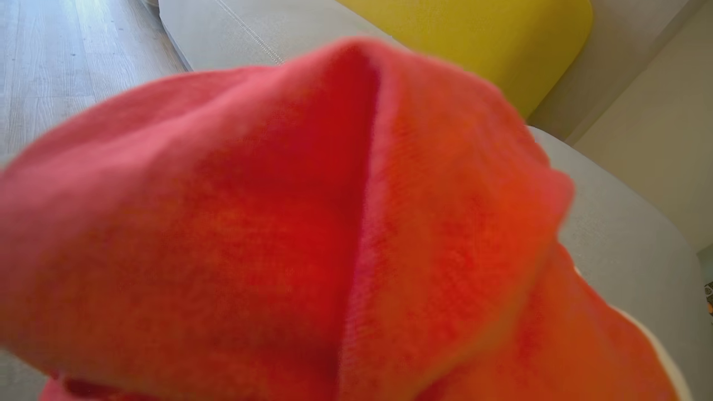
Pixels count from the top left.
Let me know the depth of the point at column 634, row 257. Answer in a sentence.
The point at column 634, row 257 lies at roughly 31.1 centimeters from the camera.
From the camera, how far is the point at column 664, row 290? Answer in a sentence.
The distance from the camera to the point at column 664, row 290 is 28.2 centimeters.
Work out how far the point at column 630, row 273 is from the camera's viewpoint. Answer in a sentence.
Relative to the camera, the point at column 630, row 273 sits at a depth of 28.4 centimeters.
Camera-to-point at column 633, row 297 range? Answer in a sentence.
The point at column 633, row 297 has a depth from the camera of 25.7 centimeters.
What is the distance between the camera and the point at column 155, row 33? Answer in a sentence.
The estimated depth of the point at column 155, row 33 from the camera is 112.5 centimeters.
